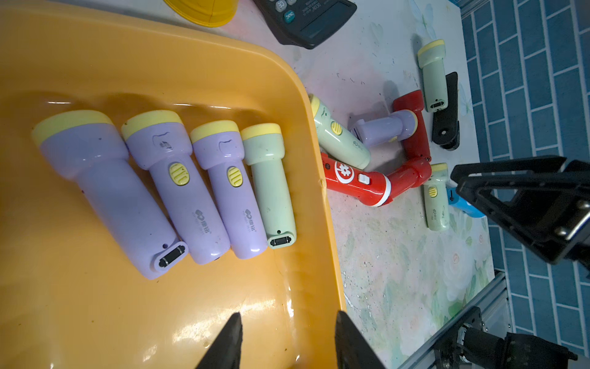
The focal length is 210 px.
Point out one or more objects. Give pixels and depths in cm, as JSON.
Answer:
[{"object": "pale green flashlight", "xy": [271, 188], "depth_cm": 21.4}]

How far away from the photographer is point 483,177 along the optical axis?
0.646ft

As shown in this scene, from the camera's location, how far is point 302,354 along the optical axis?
9.77 inches

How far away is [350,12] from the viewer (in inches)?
10.95

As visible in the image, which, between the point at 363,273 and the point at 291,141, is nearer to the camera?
the point at 291,141

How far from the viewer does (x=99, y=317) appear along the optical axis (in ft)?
0.546

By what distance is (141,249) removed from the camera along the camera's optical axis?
151 millimetres

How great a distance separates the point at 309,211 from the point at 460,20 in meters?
0.732

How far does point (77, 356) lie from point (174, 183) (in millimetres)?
144

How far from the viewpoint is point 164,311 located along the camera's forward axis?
0.618ft

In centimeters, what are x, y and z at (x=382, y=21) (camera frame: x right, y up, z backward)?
(17.6, 30.8, -38.7)

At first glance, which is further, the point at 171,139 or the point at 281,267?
the point at 281,267

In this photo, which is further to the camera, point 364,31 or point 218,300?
point 364,31

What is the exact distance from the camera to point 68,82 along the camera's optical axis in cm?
15.9

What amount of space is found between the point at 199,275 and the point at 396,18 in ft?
1.790

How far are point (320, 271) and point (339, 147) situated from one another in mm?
148

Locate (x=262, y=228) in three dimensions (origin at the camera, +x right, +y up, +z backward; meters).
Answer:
(-0.026, -0.029, -0.204)

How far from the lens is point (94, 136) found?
0.142m
